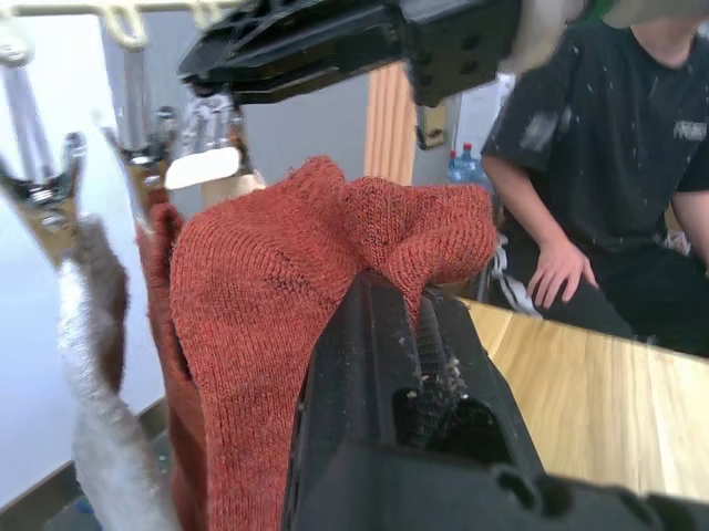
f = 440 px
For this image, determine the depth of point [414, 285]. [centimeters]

8.5 cm.

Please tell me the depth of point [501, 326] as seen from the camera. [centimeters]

46.9 cm.

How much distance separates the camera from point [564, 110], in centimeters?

85.5 cm.

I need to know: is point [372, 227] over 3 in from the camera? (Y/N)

Y.

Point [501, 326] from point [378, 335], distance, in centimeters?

43.4 cm.

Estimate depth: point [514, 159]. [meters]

0.863 m.

